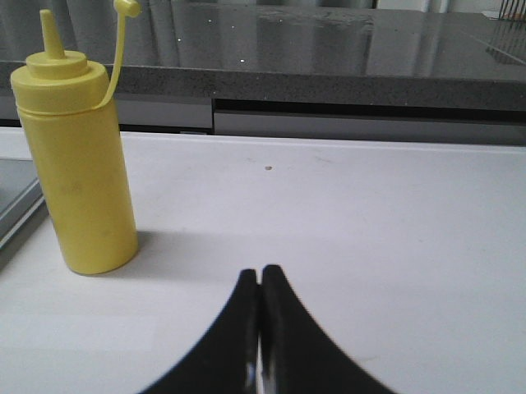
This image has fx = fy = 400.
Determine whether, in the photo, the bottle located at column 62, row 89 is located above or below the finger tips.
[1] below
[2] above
2

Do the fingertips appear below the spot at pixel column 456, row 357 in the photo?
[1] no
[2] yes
1

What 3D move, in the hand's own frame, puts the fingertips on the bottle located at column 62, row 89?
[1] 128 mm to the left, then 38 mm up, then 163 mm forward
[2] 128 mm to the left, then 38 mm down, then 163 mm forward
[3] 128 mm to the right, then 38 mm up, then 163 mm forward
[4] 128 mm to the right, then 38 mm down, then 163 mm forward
1

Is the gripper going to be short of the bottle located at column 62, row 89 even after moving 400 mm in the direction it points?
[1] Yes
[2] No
2

